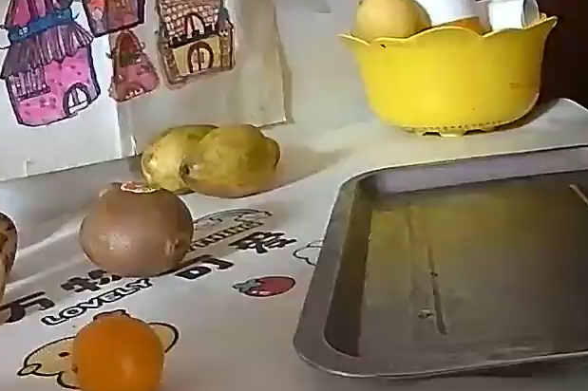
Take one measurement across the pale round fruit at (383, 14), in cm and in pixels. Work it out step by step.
Real span ≈ 6.1 cm
Edge pixels: (356, 17), (425, 10)
Span in pixels = √((425 - 356)² + (17 - 10)²) = 69 px
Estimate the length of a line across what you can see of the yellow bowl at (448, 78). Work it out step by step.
Real span ≈ 16.3 cm
Edge pixels: (365, 87), (540, 73)
Span in pixels = √((540 - 365)² + (87 - 73)²) = 176 px
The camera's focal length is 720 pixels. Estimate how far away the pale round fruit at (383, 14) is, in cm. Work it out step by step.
Distance = focal length × real span / span in pixels = 720 × 6.1 / 69 = 63.7 cm
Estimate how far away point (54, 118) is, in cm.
52.1
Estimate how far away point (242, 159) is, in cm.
50.9
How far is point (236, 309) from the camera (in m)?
0.330
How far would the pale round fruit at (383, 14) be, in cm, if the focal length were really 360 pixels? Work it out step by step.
Distance = focal length × real span / span in pixels = 360 × 6.1 / 69 = 31.8 cm
